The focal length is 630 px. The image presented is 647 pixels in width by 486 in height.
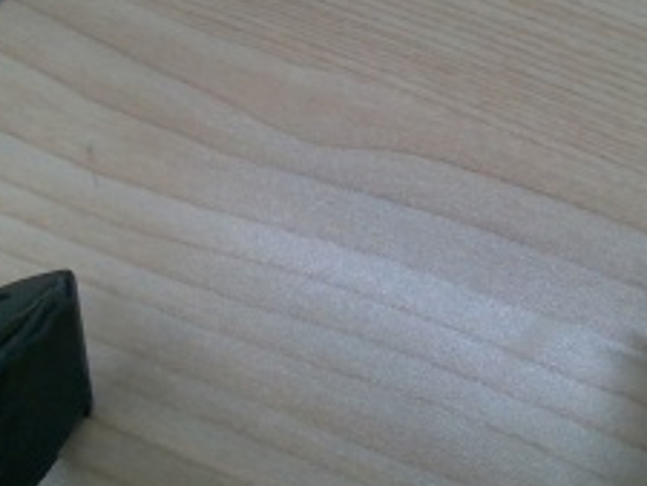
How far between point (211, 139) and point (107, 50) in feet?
0.11

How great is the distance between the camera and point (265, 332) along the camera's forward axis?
10.1 centimetres

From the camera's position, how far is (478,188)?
11.3cm

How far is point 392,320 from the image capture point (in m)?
0.10

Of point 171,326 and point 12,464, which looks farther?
point 171,326

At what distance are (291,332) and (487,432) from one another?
3.4cm

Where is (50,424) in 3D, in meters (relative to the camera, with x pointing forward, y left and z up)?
(0.075, 0.033, -0.022)

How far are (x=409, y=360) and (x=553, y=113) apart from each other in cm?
5.8

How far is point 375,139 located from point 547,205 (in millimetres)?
34

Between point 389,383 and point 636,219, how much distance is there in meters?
0.05

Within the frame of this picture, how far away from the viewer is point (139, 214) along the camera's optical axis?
0.11m

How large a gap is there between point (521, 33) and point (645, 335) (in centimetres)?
6.7

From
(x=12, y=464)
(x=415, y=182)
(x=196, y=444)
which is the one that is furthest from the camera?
(x=415, y=182)

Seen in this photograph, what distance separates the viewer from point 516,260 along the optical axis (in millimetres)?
107

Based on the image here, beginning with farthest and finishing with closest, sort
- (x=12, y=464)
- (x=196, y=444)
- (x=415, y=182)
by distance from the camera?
(x=415, y=182) → (x=196, y=444) → (x=12, y=464)

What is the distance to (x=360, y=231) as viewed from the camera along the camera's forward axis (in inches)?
4.32

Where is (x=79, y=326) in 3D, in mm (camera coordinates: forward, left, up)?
(82, 32, -11)

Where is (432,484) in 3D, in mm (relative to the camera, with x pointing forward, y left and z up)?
(90, -16, -35)

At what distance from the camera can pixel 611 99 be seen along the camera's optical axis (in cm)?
12.2

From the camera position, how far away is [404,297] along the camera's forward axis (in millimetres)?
104

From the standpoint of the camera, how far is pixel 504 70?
0.13 meters

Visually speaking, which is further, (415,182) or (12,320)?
(415,182)
